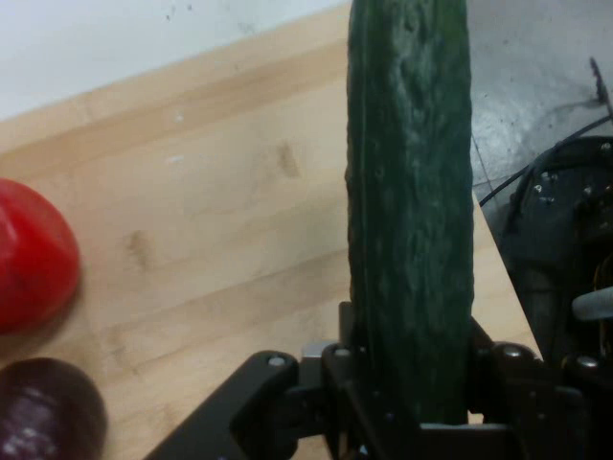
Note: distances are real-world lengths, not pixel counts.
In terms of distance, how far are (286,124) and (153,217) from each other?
93mm

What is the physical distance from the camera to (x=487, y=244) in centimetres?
32.0

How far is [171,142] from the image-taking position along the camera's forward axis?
13.22 inches

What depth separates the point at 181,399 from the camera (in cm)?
30.5

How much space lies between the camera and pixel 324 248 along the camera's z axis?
0.319m

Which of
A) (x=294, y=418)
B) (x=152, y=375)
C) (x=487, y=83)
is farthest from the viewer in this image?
(x=487, y=83)

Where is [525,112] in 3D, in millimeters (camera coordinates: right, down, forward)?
(425, -228, 1138)

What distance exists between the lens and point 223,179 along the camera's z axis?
0.330 m

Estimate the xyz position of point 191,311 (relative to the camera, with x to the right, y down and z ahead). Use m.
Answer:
(-0.063, 0.045, 0.317)

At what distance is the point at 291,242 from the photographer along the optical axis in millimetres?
321

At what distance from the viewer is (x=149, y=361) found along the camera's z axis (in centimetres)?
31.0

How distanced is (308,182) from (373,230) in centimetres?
19.0

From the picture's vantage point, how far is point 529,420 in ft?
0.337

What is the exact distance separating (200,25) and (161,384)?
0.216 meters

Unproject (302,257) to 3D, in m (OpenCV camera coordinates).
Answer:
(-0.003, 0.015, 0.319)

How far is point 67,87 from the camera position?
354mm

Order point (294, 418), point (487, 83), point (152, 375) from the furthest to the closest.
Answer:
1. point (487, 83)
2. point (152, 375)
3. point (294, 418)

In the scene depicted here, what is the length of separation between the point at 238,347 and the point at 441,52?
0.703 ft

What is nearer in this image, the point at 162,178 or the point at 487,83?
the point at 162,178

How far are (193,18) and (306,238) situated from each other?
16.0 cm

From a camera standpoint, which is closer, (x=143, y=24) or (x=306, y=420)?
(x=306, y=420)

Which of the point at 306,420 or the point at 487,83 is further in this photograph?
the point at 487,83

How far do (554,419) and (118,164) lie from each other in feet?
0.940
